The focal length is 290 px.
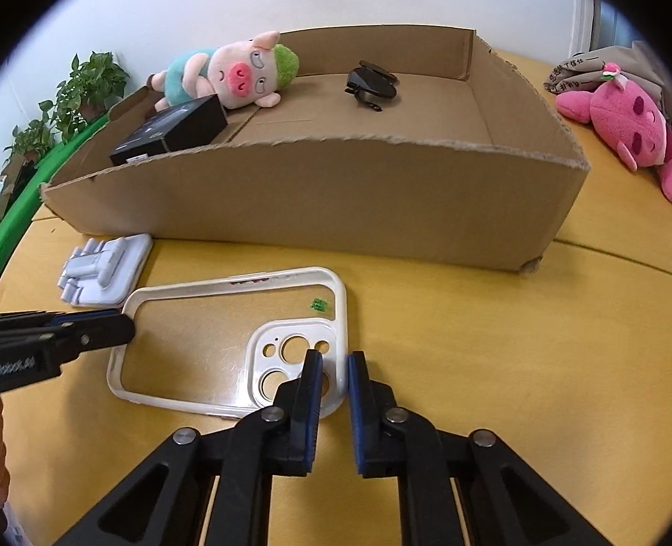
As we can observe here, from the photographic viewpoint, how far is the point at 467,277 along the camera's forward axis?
0.452ft

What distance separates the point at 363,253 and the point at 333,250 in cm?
1.6

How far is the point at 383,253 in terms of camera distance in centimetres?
14.7

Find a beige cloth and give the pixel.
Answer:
[636,63]

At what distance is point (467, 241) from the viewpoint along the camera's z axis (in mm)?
122

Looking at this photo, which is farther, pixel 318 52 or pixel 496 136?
pixel 318 52

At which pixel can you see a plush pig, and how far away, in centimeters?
(235, 70), 23.3 centimeters

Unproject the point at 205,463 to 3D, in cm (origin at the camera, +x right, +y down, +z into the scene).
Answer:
(-3.6, 5.2, 5.9)

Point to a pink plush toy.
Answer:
[630,133]

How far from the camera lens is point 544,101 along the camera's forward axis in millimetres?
98

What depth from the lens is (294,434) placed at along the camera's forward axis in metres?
0.070

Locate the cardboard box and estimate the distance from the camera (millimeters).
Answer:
[332,193], 113 millimeters

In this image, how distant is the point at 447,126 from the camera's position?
216 millimetres

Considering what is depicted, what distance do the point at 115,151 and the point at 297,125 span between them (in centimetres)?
19.3

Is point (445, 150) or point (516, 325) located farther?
point (516, 325)

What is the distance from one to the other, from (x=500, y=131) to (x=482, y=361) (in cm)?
17.1

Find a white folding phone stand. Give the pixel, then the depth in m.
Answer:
[100, 267], 0.157 m

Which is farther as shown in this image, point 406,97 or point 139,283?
point 406,97

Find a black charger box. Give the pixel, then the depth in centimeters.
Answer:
(170, 130), 19.5 centimeters

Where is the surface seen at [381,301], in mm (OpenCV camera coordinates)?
(22, 14, 137)

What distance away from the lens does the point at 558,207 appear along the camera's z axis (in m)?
0.087

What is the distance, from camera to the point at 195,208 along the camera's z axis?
14.0 centimetres

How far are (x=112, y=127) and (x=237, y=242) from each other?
0.282 meters
